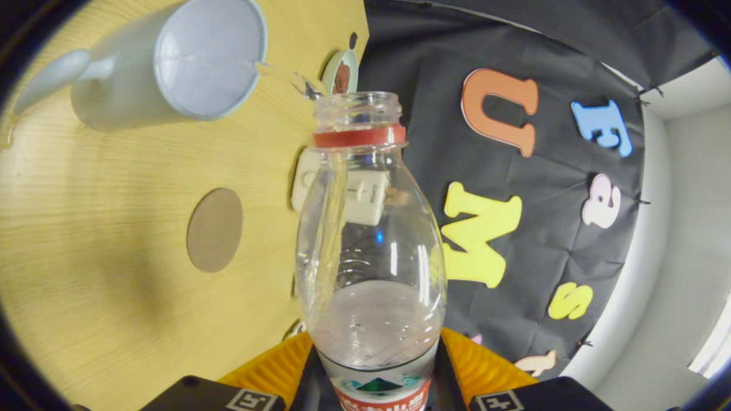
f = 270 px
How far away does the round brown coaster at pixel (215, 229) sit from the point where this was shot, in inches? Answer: Close to 10 inches.
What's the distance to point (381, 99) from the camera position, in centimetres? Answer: I'd say 9 centimetres.
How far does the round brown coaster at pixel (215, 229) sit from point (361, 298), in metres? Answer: Looks like 0.24 metres.
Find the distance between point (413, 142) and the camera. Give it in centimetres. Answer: Looks like 79 centimetres.
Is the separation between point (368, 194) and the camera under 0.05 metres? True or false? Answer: False.
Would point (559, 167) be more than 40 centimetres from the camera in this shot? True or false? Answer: True.
